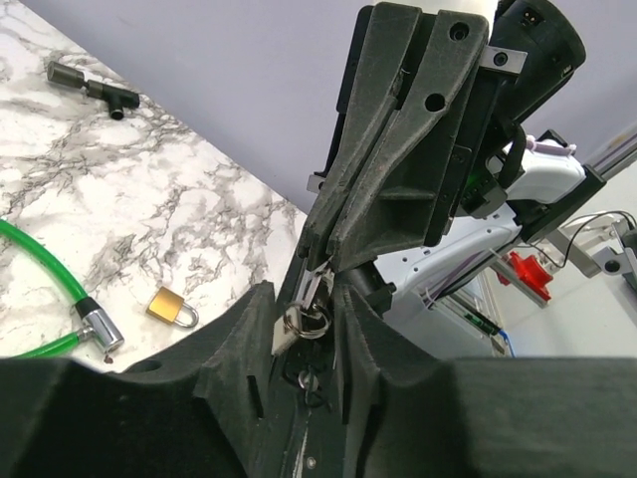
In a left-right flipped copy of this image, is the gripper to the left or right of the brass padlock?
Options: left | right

left

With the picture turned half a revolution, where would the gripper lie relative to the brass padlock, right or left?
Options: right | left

left

